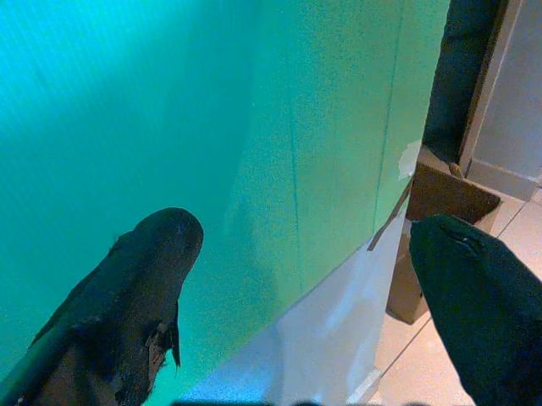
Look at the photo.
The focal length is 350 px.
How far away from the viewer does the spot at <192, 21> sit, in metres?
0.154 metres.
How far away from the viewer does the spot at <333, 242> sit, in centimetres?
34.4 centimetres.
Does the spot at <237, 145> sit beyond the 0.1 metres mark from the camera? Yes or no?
Yes.
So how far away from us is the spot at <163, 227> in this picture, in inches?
3.3 inches.
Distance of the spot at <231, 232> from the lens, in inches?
9.0 inches.
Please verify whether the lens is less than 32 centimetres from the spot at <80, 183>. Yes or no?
Yes.
